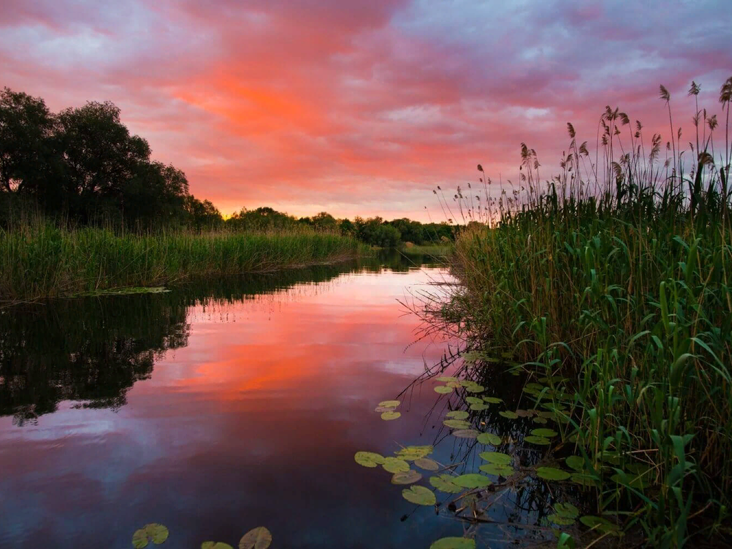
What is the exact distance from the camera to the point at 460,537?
1.90 meters

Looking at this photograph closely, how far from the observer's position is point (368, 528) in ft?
6.56

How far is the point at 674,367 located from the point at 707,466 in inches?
28.5

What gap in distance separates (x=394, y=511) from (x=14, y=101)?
36.1m

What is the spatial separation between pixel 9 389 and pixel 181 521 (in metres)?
2.79

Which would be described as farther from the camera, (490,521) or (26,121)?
(26,121)

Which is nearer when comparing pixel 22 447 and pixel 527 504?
pixel 527 504

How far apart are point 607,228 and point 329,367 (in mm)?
2877

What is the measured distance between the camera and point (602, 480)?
6.53 feet

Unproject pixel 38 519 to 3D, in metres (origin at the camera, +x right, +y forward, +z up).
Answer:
(-1.52, 2.05, -1.14)

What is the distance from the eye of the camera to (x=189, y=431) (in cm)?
297

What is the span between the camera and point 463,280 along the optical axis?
7.73 metres

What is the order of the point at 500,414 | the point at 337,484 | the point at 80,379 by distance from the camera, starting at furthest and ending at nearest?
1. the point at 80,379
2. the point at 500,414
3. the point at 337,484

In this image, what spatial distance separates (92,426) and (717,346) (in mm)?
3737

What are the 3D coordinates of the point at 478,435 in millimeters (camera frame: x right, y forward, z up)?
(758, 2867, -1082)

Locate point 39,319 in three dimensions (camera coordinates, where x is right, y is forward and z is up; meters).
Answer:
(-4.82, 6.51, -0.66)

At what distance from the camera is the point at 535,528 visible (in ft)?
6.42

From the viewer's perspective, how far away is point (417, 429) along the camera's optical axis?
3029 mm

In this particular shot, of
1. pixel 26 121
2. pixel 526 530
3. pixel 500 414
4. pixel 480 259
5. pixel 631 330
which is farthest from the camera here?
pixel 26 121

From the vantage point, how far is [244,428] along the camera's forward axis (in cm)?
301

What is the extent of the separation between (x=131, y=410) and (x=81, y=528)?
1438 millimetres

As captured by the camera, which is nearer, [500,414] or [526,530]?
[526,530]

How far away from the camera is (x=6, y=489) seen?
2.28 metres
